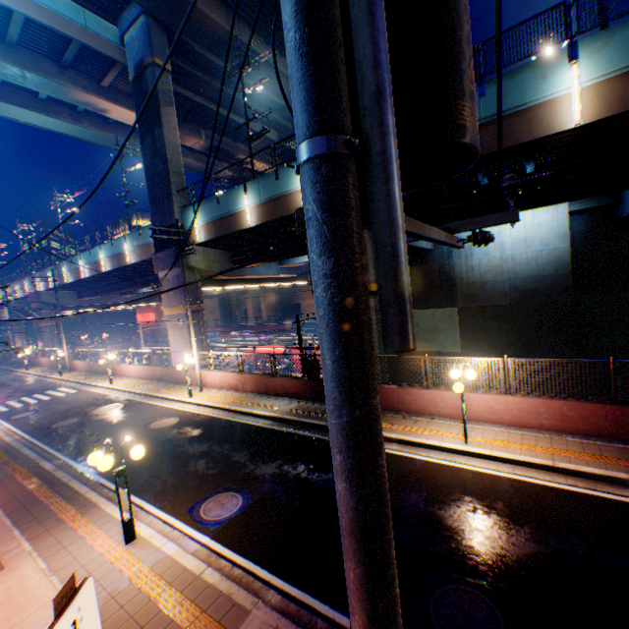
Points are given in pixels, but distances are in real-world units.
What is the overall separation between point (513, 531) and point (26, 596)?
30.8 feet

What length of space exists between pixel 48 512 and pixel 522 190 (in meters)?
19.9

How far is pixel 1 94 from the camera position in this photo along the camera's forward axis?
83.3ft

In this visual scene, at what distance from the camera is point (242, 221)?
19094 millimetres

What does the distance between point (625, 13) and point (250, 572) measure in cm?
1738

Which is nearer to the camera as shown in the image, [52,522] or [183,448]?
[52,522]

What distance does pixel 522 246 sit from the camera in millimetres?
18562

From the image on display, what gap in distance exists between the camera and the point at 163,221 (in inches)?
890

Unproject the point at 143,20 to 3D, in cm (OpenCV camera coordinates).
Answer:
(-1142, -1971, 2106)

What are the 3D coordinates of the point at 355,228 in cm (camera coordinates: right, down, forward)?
(14, -30, 110)

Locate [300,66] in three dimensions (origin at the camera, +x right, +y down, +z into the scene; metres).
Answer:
(-0.05, -0.83, 1.06)

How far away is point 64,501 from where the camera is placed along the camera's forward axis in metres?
8.75

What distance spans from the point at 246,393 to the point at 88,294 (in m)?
36.4

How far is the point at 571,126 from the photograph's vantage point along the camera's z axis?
10172mm

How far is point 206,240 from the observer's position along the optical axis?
21188 millimetres

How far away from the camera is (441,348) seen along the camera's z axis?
21.9 m

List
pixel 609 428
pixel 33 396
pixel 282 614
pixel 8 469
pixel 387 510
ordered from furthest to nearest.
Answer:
pixel 33 396
pixel 8 469
pixel 609 428
pixel 282 614
pixel 387 510

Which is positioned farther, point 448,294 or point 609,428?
point 448,294

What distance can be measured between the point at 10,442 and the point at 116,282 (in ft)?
87.2

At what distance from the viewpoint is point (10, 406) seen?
21000 mm

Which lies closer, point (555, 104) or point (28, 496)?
point (28, 496)

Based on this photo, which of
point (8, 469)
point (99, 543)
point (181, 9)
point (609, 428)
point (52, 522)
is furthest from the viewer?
point (181, 9)

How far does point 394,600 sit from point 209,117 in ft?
134
